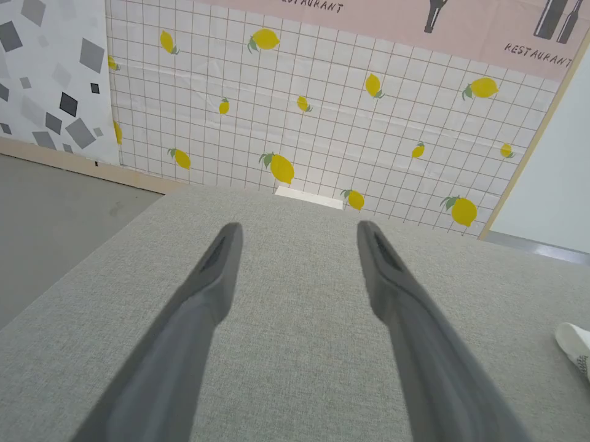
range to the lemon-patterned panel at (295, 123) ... 90.6cm
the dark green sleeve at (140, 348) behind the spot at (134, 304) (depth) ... dark green sleeve not found
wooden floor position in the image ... not in frame
